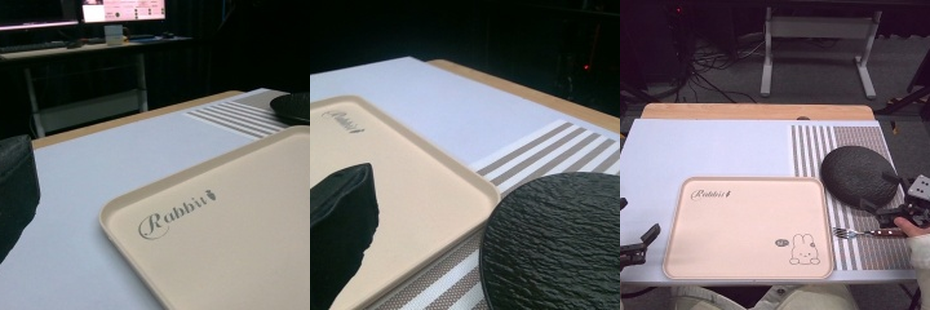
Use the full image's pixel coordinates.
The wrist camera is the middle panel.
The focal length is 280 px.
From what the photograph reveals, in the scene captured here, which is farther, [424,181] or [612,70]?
[612,70]

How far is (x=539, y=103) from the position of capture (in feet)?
1.611

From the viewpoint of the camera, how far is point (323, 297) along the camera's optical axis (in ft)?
0.211

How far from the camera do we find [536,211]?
9.64 inches

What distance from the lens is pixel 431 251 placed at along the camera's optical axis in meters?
0.216

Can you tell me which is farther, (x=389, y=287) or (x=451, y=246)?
(x=451, y=246)

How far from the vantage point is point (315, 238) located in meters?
0.062

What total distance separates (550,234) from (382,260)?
5.35 inches

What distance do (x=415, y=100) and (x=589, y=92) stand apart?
5.227 feet

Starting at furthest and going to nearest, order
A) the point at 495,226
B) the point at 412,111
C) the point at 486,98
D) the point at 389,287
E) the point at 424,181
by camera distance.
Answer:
the point at 486,98 → the point at 412,111 → the point at 424,181 → the point at 495,226 → the point at 389,287

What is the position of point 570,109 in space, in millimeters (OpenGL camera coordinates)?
(195, 85, -507)

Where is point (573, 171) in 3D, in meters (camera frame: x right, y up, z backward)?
(0.126, -0.019, -0.320)

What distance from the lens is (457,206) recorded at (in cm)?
27.2

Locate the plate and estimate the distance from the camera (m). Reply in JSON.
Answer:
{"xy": [585, 246], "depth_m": 0.218}

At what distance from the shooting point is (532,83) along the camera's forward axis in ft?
5.201

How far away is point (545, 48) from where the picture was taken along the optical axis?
147.8 centimetres

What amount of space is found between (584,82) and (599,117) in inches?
58.48

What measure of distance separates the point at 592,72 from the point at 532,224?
1.772 m
